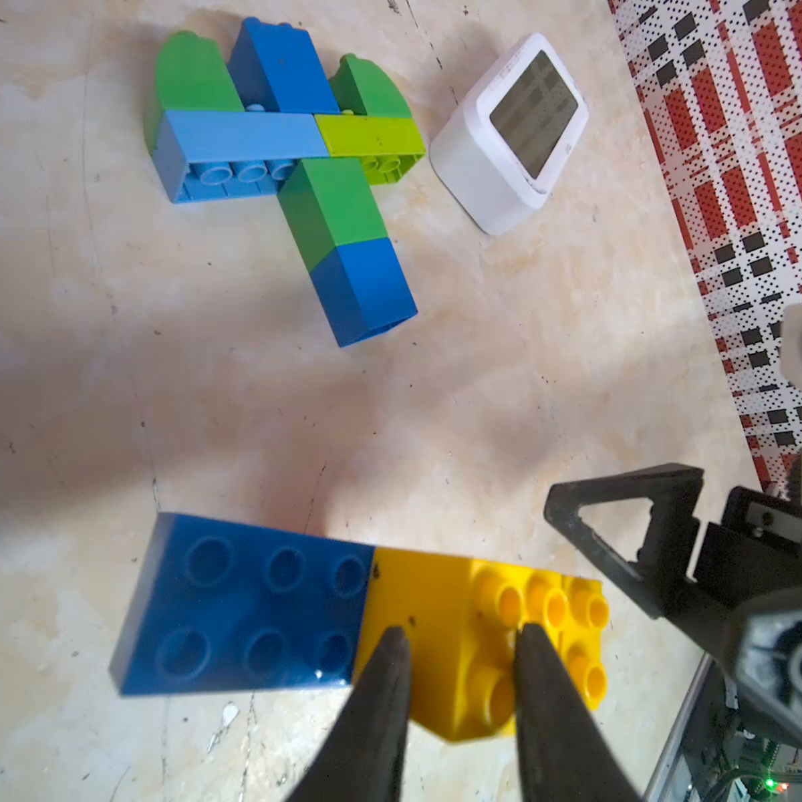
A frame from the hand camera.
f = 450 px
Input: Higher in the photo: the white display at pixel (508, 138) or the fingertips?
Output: The white display at pixel (508, 138).
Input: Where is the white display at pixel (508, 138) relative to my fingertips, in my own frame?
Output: 0.031 metres to the right, 0.096 metres up, 0.256 metres forward.
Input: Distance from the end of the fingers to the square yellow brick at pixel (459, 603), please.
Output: ~0.011 metres.
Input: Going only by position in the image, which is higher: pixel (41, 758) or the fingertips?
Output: The fingertips.
